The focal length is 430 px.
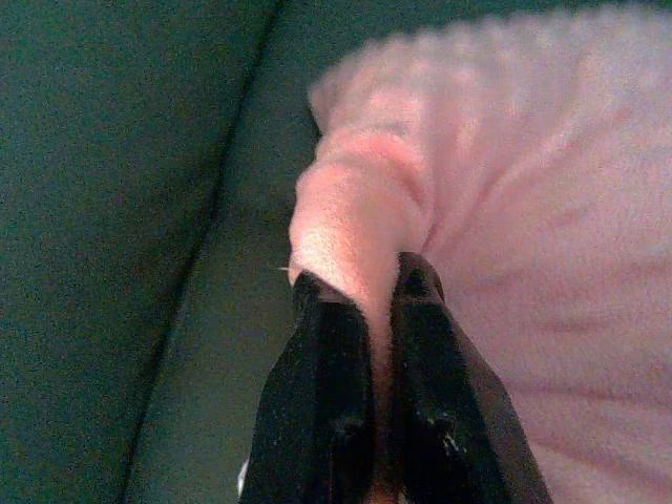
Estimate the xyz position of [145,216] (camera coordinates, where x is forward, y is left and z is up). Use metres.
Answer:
(0.196, 0.090, 0.015)

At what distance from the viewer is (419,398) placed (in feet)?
0.196

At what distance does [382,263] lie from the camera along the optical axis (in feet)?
0.260

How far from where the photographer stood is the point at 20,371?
15.2cm

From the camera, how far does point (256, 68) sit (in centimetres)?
29.4

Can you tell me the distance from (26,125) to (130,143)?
0.039m

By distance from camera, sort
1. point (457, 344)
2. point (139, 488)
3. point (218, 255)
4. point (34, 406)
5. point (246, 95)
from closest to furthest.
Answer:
point (457, 344) → point (34, 406) → point (139, 488) → point (218, 255) → point (246, 95)

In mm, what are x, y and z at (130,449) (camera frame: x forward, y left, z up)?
(194, 96, -92)

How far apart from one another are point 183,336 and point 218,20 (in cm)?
17.8

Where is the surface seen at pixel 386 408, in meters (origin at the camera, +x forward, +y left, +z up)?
(0.070, -0.008, -0.026)

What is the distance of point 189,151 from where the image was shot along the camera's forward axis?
0.222 metres

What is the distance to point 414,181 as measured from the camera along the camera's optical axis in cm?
10.6

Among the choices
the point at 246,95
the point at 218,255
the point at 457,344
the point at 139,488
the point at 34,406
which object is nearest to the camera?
the point at 457,344

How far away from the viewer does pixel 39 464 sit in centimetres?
15.8

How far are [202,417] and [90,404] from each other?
0.147 feet

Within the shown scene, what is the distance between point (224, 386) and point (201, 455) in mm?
29

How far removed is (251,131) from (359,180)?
0.648 ft

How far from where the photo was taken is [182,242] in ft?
0.721

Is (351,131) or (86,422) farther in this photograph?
(86,422)

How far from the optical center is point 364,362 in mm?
64

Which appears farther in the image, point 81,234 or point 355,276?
point 81,234

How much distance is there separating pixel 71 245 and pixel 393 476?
0.155 metres

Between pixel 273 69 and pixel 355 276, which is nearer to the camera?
pixel 355 276
